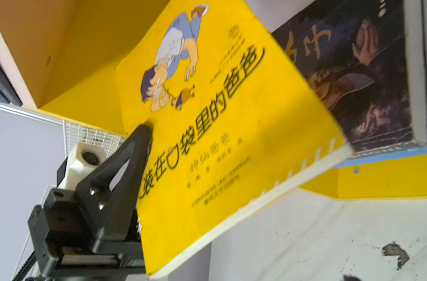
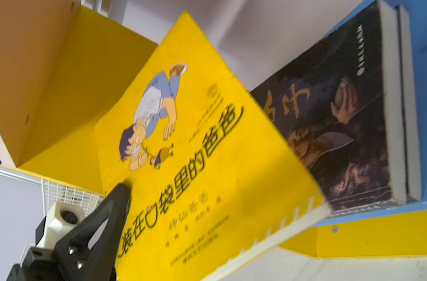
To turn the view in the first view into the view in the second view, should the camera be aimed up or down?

Up

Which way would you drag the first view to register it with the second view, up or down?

Down

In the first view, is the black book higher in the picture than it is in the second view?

Yes

